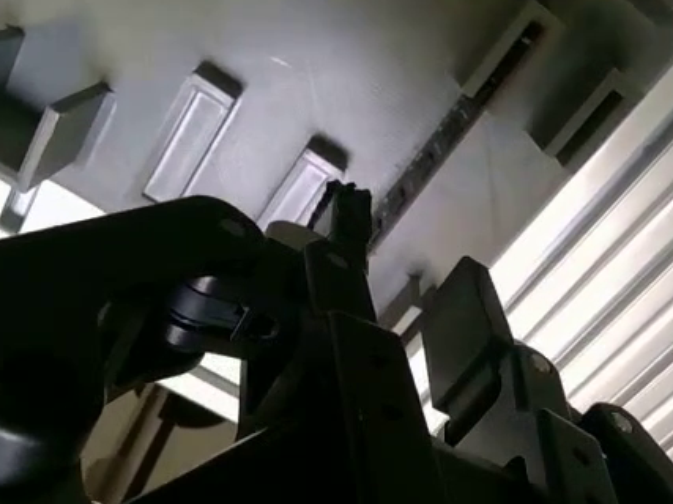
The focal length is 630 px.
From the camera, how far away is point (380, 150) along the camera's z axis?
238mm

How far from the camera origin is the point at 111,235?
9.0 centimetres

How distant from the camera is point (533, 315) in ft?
0.899

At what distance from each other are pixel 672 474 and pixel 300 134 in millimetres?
177

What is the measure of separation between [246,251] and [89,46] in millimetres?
163

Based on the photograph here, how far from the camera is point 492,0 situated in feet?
0.697

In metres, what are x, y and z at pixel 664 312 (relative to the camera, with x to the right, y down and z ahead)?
(0.147, 0.027, 0.268)

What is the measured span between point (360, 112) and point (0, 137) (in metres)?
0.125

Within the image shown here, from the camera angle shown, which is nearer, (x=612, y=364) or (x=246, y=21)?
(x=246, y=21)

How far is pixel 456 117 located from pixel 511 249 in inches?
2.59

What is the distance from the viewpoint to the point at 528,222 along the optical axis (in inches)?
9.93

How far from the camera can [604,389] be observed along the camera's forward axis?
28.9cm

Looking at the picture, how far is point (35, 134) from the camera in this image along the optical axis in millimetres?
213

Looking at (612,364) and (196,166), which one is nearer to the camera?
(196,166)

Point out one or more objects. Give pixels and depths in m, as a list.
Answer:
- ram (453,117): 0.230 m

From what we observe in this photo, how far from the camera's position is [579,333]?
10.88 inches

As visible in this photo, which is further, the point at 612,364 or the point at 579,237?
the point at 612,364

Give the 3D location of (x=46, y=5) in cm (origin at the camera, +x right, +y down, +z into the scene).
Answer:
(-10.0, -8.5, 22.6)
